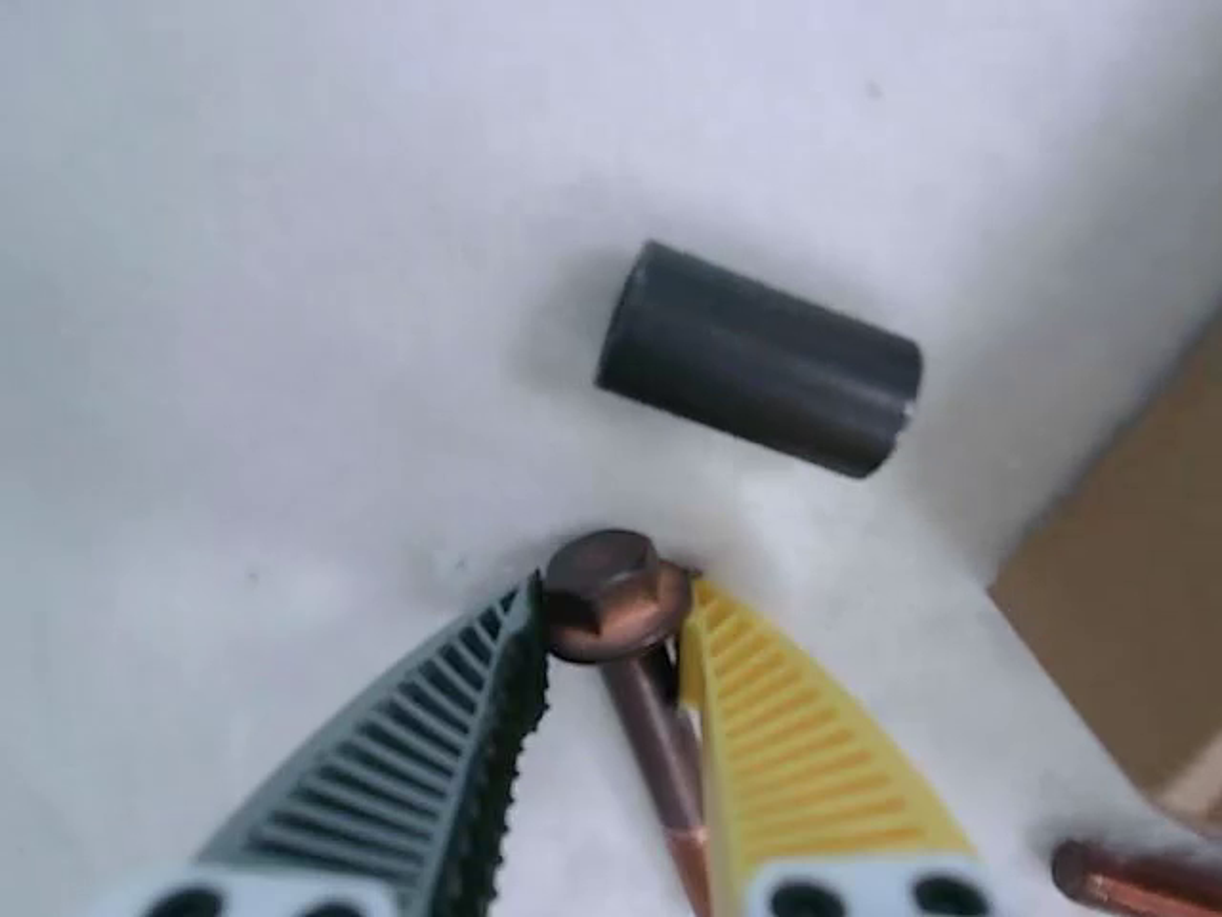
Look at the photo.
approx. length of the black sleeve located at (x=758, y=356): 3.5 centimeters
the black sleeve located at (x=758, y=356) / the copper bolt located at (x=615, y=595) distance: 3.6 centimeters
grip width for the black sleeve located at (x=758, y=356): 1.8 centimeters
